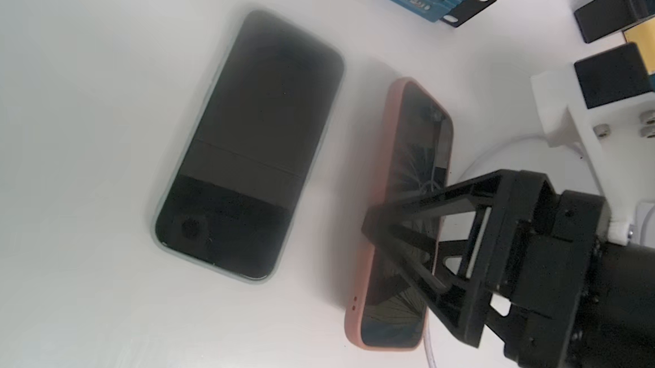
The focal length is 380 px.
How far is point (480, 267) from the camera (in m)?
0.157
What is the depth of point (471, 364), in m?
0.262
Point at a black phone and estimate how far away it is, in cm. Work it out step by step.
Position in the image: (234, 192)
Edges: (207, 263), (299, 30)
Size in pixels = sqrt((299 - 207)**2 + (263 - 30)**2) = 251 px
Real size ~ 14.6 cm
Distance from the camera = focal length * real size / size in pixels = 380 * 14.6 / 251 = 22.1 cm
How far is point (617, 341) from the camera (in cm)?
14.3
